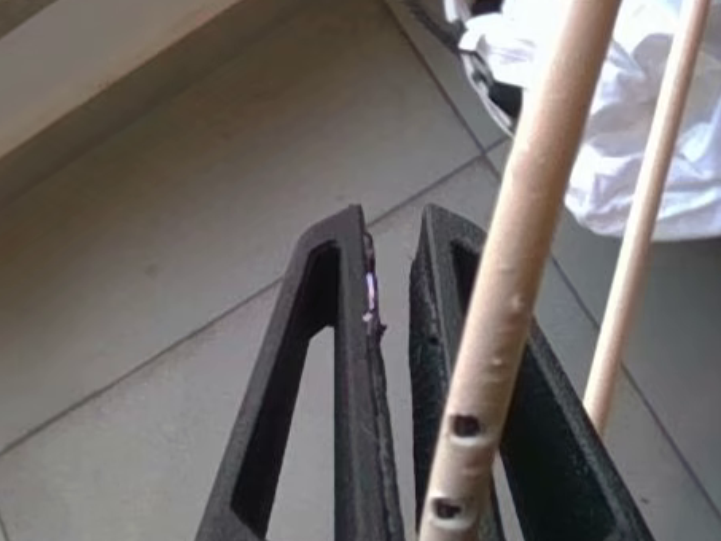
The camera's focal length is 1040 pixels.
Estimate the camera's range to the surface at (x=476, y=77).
66.5 centimeters.
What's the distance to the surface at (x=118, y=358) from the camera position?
103.2 centimeters.
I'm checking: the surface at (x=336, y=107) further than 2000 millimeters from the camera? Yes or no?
No.
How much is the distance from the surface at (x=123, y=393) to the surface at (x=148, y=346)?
5.4 centimeters.
